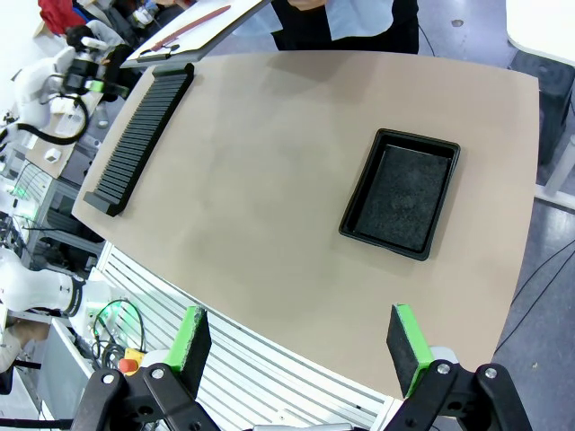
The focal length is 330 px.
The slotted rack at <144, 136> appears at a camera distance of 82.0 centimeters.
A straight line from the black tray at <401, 193> to the point at <408, 227> would be 5.6 centimeters long.
Comparing the point at <315, 294> with the point at <219, 186>, the object at greater depth is the point at <219, 186>.
Going straight from the point at <547, 150> to the slotted rack at <144, 136> covers 154.0 centimeters.
The distance from the camera to the black tray at <401, 193> is 47.5 centimeters.
From the point at <545, 158> to the point at <362, 257> it is 124.0 centimeters.
The estimated distance from the point at <315, 294> to the point at <400, 136> is 28.5 centimeters.
